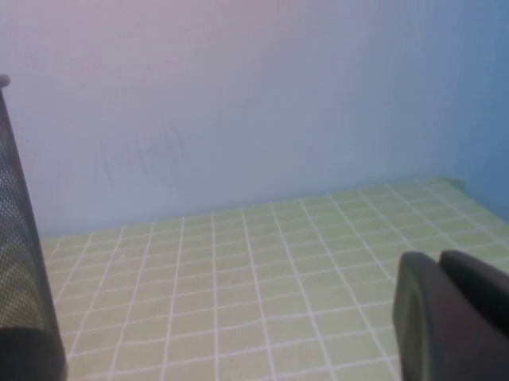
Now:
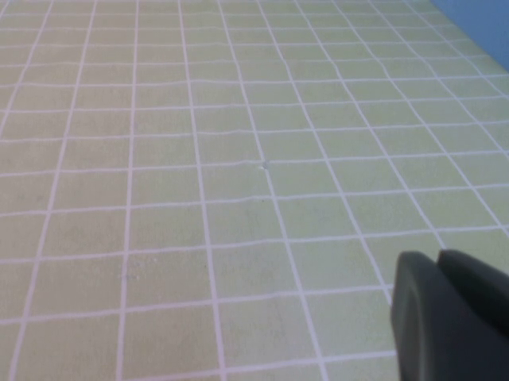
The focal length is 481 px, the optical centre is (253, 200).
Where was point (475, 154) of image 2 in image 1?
out of view
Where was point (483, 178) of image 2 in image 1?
out of view
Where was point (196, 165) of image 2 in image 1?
out of view
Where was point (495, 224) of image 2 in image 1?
out of view
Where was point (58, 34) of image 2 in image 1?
[150, 284]
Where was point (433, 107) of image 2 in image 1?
hidden
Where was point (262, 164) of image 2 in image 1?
out of view
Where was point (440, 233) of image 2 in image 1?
out of view
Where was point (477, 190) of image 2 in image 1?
out of view
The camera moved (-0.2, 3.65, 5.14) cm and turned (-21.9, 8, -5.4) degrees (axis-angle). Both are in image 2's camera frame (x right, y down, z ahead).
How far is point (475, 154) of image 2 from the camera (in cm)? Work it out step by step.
Same point in image 1: out of view, so can't triangulate
Depth by eye ≈ 41.7 cm
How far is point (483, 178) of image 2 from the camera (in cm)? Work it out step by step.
Same point in image 1: out of view, so can't triangulate
Depth by eye ≈ 39.2 cm
